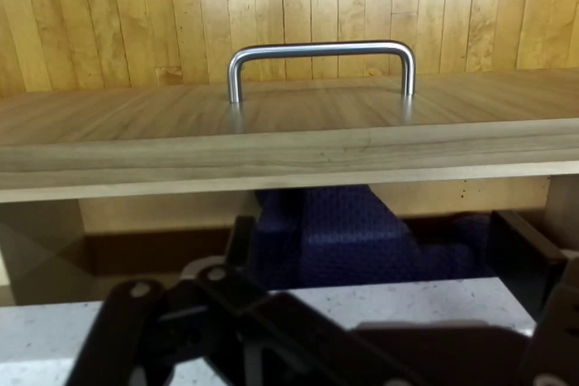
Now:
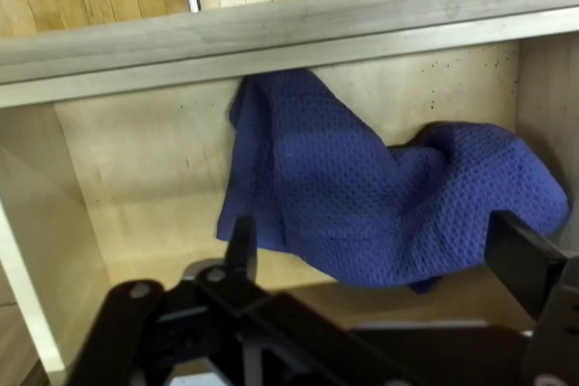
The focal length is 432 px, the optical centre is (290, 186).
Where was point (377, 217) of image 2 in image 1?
hidden
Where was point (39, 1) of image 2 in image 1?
out of view
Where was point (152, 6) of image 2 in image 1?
out of view
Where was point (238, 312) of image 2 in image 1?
on the gripper
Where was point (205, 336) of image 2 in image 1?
on the gripper
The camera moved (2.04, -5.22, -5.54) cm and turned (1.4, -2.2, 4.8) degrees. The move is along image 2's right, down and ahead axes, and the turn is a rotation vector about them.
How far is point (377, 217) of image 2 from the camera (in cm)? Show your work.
Same point in image 1: hidden, so can't triangulate
Estimated depth ~ 29.4 cm
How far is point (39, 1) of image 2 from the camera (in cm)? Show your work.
Same point in image 1: out of view, so can't triangulate
Estimated depth ~ 95.0 cm
